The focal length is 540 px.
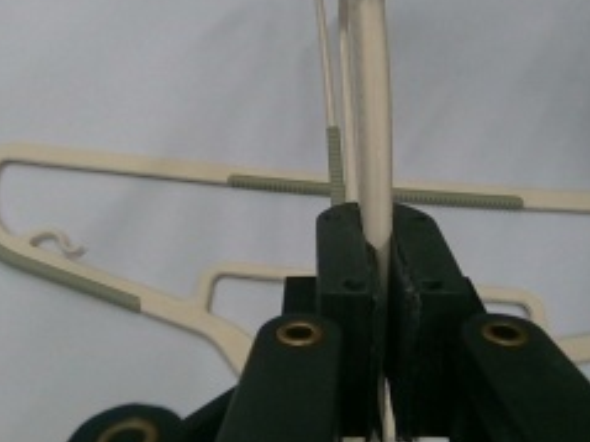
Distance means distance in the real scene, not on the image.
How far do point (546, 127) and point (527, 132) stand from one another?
13 millimetres

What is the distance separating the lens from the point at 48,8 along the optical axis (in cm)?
36.4

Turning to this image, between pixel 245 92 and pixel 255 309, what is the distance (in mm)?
137

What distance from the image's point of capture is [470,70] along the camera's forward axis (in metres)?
0.32

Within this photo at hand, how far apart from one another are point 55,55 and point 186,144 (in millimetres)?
117

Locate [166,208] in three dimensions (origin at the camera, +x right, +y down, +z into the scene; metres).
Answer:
(-0.064, -0.006, 0.272)

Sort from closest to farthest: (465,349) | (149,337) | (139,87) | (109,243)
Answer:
(465,349) < (149,337) < (109,243) < (139,87)

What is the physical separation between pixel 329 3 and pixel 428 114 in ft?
0.38

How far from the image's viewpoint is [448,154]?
285mm

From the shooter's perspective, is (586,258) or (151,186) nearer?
(586,258)

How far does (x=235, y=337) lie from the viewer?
9.11 inches

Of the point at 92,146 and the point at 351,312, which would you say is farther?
the point at 92,146

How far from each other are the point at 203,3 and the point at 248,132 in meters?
0.12

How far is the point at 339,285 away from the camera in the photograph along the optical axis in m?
0.08

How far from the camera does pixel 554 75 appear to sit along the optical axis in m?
0.32

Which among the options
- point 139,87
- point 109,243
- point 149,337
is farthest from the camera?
point 139,87

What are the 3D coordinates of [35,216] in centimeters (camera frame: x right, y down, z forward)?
(-12.9, -0.2, 27.2)

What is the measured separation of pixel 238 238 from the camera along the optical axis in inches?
10.29

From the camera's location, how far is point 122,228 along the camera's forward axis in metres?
0.27

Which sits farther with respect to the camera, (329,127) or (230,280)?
(329,127)

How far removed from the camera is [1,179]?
0.939 ft

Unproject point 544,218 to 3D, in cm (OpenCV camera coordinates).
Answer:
(12.4, -0.1, 26.1)

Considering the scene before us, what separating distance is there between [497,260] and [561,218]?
4.3 cm
